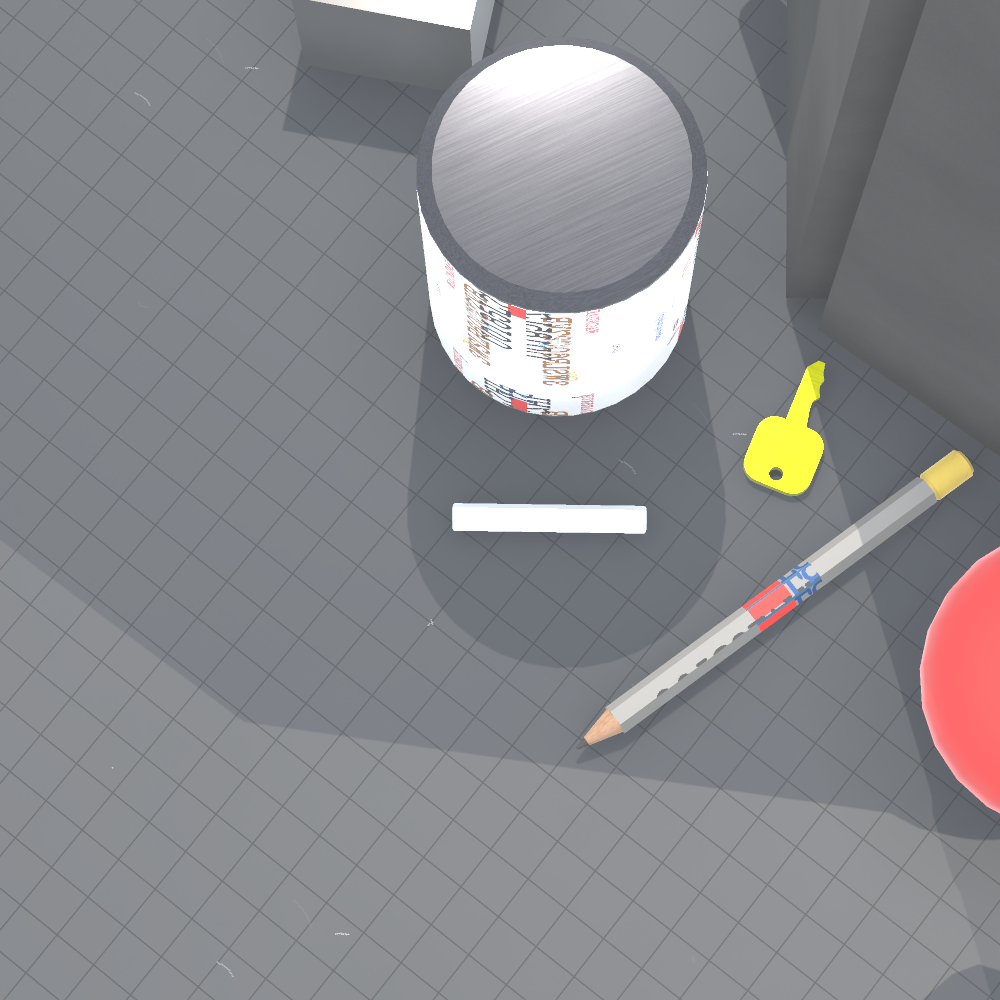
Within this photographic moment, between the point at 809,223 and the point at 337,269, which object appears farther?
the point at 337,269

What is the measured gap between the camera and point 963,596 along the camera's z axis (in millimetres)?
769

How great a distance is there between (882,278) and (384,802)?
7.85 inches

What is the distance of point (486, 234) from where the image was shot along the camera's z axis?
735 mm

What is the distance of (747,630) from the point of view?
814mm

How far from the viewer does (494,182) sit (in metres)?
0.738

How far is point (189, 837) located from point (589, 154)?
0.223m

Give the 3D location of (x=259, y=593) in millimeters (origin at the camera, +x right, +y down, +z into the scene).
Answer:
(-68, 26, 827)

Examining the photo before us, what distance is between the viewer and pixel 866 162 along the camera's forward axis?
28.71 inches

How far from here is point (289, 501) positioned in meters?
0.833

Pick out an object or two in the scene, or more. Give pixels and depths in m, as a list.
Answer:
- pencil [780,597]: 0.816 m
- key [788,442]: 0.832 m

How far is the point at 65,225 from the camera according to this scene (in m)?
0.852

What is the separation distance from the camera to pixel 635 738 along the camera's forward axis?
81.6 centimetres

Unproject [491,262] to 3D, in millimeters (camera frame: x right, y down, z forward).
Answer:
(-2, -60, 733)

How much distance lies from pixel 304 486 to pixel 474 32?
0.137 meters

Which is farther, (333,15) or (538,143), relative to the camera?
(333,15)

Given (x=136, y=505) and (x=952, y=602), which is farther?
(x=136, y=505)

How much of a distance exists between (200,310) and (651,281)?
0.167 metres
